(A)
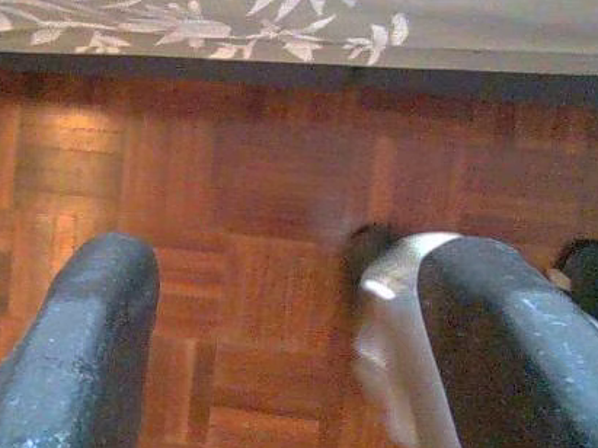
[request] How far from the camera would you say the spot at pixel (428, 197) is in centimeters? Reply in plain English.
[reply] Its depth is about 67.1 centimetres.
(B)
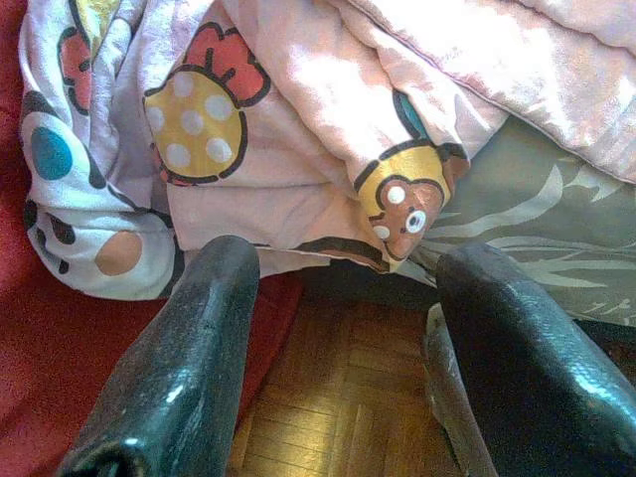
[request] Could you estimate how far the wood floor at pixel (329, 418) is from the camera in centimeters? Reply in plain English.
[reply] 59.2 centimetres, roughly.
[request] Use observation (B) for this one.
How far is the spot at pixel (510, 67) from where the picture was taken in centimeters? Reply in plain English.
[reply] Roughly 21.5 centimetres.
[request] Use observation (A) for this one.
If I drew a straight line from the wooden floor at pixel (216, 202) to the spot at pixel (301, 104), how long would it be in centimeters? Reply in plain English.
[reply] Approximately 14.9 centimetres.
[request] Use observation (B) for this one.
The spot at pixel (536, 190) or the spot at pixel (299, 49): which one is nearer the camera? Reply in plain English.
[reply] The spot at pixel (299, 49) is the nearer one.
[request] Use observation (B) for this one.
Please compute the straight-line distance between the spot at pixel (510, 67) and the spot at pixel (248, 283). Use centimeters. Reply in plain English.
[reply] About 20.3 centimetres.
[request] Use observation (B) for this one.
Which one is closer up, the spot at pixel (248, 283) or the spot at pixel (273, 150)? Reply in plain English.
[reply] The spot at pixel (248, 283).
